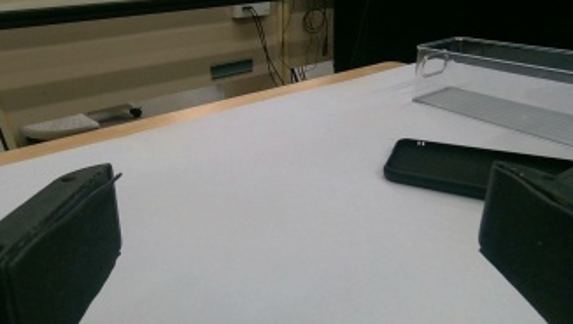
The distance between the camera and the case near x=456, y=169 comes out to 0.35 metres.
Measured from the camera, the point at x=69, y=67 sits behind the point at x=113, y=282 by 1.04 metres.
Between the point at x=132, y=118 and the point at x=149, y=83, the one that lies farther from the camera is the point at x=132, y=118.
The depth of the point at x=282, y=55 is 1.79 metres.
